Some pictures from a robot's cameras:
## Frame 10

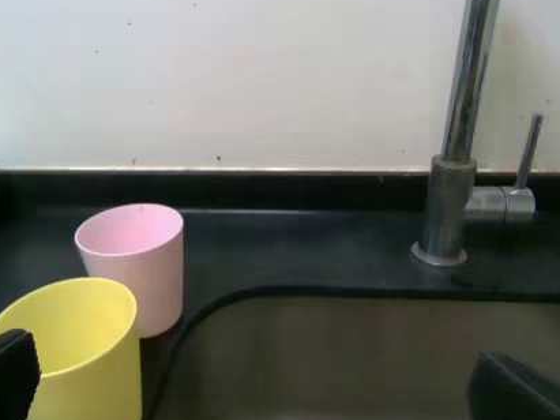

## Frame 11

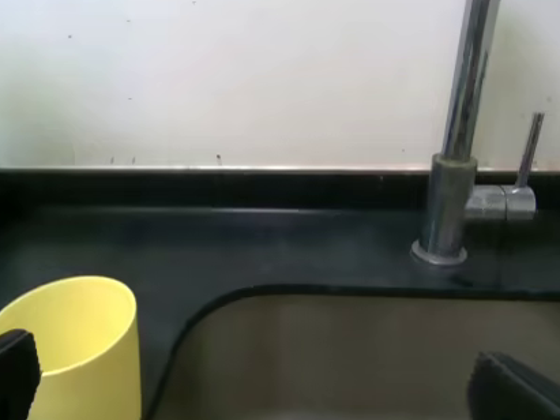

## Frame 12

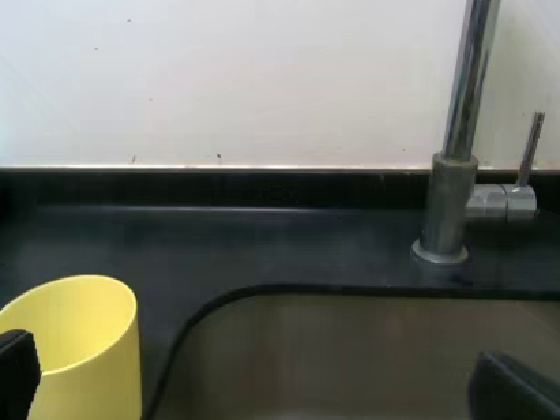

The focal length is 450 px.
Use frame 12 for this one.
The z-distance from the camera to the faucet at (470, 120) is 13 inches.
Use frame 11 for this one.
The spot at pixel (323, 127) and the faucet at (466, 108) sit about 6 inches from each other.
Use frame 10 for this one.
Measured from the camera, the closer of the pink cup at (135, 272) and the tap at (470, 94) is the pink cup.
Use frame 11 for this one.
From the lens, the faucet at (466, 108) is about 13 inches away.
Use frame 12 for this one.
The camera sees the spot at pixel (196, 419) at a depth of 10 inches.
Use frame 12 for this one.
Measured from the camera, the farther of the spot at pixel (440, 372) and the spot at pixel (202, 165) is the spot at pixel (202, 165).
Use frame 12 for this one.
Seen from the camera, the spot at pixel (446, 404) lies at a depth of 10 inches.
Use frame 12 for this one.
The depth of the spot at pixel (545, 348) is 11 inches.
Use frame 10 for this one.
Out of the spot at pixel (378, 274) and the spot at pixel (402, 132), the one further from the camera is the spot at pixel (402, 132).
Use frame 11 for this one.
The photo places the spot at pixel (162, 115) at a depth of 18 inches.
